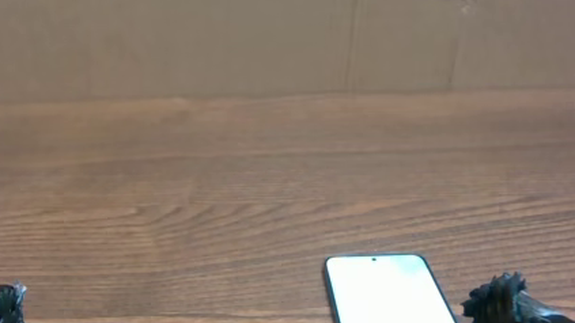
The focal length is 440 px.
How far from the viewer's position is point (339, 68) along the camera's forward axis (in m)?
0.618

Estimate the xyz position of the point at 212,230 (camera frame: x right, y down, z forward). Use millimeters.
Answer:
(-63, 58, 368)

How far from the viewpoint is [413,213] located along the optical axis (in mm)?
400

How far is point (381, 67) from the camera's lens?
2.048 ft

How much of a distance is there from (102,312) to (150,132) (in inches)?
10.52

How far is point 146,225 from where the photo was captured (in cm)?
36.7

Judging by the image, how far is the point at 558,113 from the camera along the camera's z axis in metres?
0.590

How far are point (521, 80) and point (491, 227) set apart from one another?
357mm

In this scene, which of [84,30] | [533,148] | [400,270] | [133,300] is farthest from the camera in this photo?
[84,30]

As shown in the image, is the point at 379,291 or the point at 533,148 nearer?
the point at 379,291

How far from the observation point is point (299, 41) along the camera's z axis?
593 mm

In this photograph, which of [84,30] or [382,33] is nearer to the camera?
[84,30]

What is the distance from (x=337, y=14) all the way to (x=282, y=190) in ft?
0.920

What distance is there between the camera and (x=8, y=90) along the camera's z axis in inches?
22.51

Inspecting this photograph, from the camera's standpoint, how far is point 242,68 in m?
0.600

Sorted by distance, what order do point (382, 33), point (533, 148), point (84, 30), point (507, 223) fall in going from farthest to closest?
point (382, 33)
point (84, 30)
point (533, 148)
point (507, 223)

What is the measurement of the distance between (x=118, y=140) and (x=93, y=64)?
149 millimetres

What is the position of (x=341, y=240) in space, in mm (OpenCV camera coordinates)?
(43, 64, 365)

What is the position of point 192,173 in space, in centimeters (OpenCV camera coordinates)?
(-9.7, 1.2, 44.2)

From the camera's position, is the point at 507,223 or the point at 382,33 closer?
the point at 507,223

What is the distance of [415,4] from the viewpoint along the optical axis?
58.9 cm

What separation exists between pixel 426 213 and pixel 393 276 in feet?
0.318

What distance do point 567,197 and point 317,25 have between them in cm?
34.0
